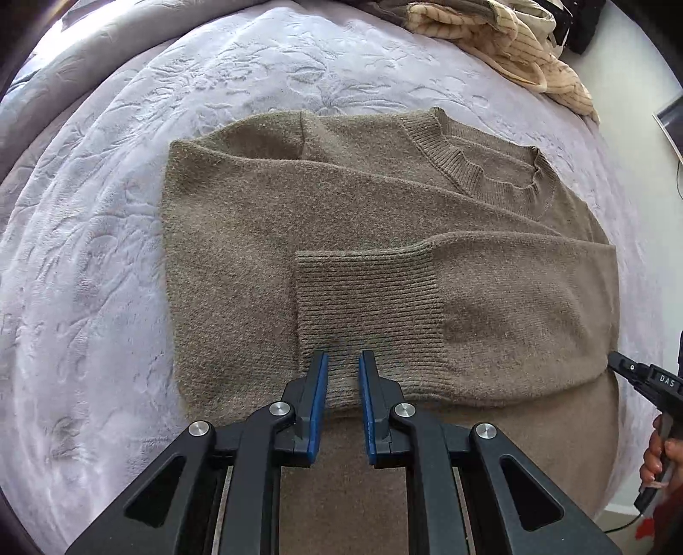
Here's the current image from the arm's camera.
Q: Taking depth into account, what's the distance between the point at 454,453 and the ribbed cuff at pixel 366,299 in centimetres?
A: Best guess: 8.0 centimeters.
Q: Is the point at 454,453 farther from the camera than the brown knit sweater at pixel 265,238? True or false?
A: False
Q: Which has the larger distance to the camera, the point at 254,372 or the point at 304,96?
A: The point at 304,96.
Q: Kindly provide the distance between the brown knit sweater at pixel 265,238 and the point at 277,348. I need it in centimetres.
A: Just about 5.3 centimeters.
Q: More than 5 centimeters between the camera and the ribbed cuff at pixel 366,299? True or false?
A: True
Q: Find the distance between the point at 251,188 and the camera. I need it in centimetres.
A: The depth is 12.8 centimeters.
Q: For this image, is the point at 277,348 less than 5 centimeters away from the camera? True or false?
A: False
